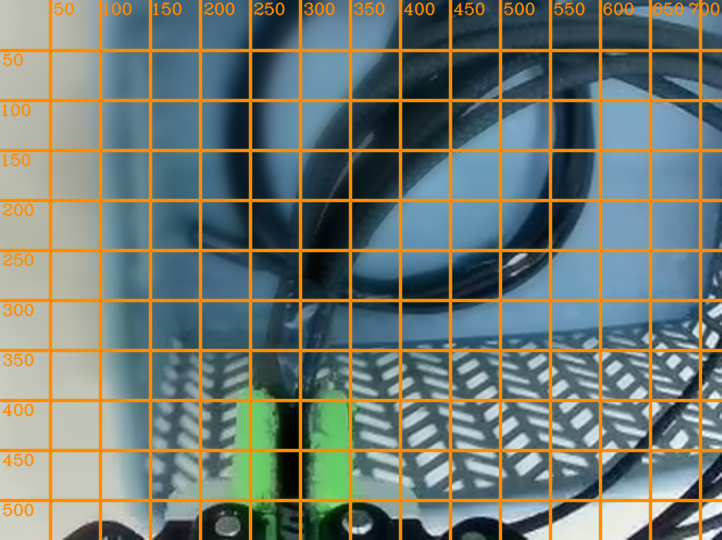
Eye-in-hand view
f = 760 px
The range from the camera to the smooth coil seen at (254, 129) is 30 centimeters.
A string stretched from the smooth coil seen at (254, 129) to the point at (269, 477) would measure 20 centimeters.
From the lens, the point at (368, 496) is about 12 centimeters away.
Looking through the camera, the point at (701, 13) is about 34 centimeters away.
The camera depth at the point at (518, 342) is 37 centimeters.
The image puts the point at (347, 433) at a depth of 13 centimeters.
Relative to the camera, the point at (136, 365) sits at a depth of 23 centimeters.
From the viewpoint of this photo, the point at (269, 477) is 12 centimeters away.
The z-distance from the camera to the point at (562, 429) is 30 centimeters.
